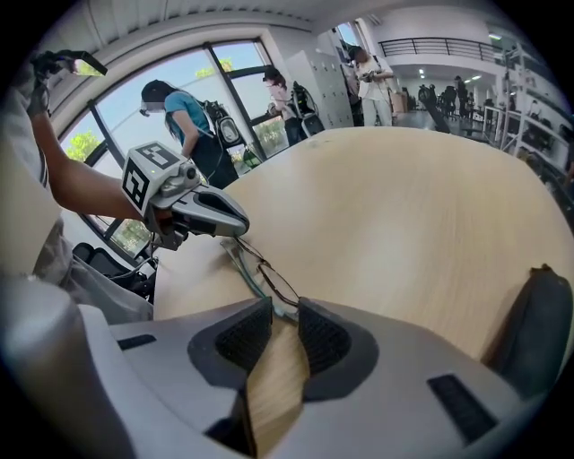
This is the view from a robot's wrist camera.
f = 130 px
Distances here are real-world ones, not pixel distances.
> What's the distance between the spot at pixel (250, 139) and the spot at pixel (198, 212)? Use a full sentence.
The 3D distance between the spot at pixel (250, 139) and the spot at pixel (198, 212) comes to 77.1 inches.
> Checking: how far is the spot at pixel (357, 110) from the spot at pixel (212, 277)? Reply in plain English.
Straight-line distance, the spot at pixel (357, 110) to the spot at pixel (212, 277): 122.5 inches.
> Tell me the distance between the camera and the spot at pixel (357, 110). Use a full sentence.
From the look of it, the spot at pixel (357, 110) is 72.2 inches from the camera.
